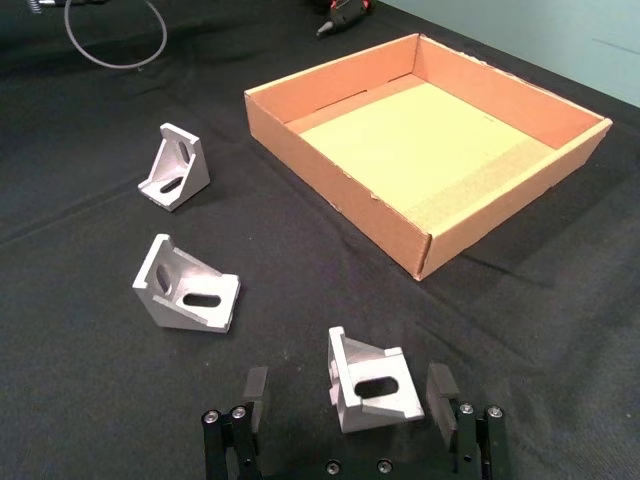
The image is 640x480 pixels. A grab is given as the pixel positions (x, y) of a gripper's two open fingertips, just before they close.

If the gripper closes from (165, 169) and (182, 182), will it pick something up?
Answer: No

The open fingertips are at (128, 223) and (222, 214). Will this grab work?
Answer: No

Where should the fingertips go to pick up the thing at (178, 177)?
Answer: [[141, 163], [225, 175]]

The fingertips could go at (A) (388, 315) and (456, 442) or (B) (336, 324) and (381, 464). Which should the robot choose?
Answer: B

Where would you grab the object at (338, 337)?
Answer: [[347, 320], [368, 472]]

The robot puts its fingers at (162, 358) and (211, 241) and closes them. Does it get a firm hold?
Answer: Yes

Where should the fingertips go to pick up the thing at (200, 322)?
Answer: [[158, 347], [200, 247]]

